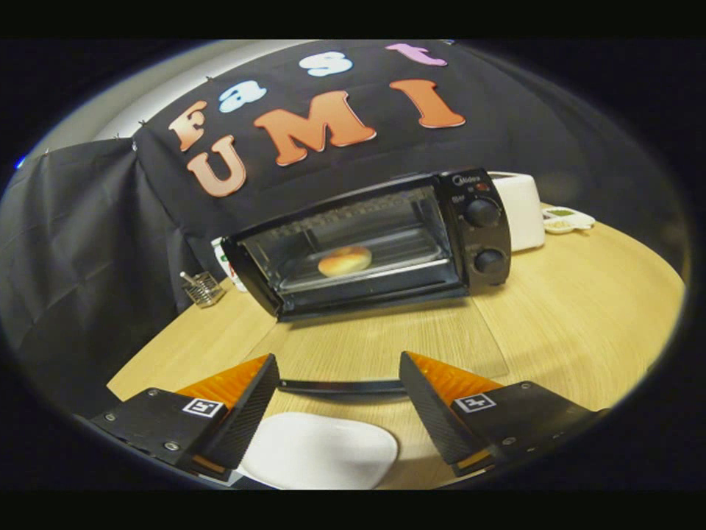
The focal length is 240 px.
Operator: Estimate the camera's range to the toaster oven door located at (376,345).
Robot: 0.276 meters
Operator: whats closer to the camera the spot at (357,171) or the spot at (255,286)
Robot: the spot at (255,286)
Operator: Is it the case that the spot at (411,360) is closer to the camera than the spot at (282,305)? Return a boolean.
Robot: true
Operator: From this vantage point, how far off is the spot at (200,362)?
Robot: 0.355 meters
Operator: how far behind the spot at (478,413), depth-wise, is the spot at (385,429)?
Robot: 0.093 meters
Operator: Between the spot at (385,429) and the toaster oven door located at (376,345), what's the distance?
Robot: 0.128 meters
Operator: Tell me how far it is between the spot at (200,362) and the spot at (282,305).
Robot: 0.223 meters
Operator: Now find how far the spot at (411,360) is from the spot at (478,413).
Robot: 0.068 meters
